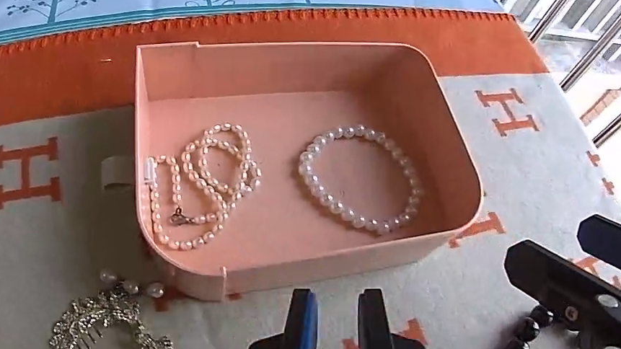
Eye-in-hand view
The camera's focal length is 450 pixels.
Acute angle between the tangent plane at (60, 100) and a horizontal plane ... 0°
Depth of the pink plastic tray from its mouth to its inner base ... 44 millimetres
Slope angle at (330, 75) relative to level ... 88°
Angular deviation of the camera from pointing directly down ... 32°
